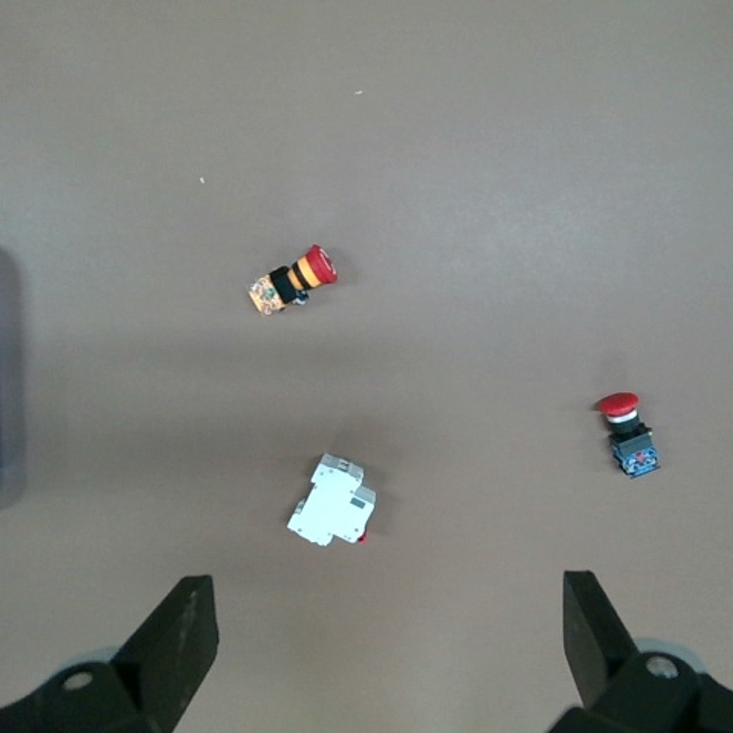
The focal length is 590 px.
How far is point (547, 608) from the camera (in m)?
0.627
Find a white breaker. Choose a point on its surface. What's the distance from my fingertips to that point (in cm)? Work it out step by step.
Where the fingertips would meet: at (389, 584), depth ~ 16.4 cm
White breaker: at (338, 507), depth ~ 56.4 cm
Ahead = object depth - fingertip depth = 56.4 - 16.4 = 40.0 cm
Right of the fingertips ~ -7.5 cm
Down from the fingertips ~ 7.3 cm
Total distance = sqrt(ahead**2 + right**2 + down**2) = sqrt(40.0**2 + (-7.5)**2 + 7.3**2) = 41.3 cm
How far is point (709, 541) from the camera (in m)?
0.620
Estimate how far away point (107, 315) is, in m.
0.566
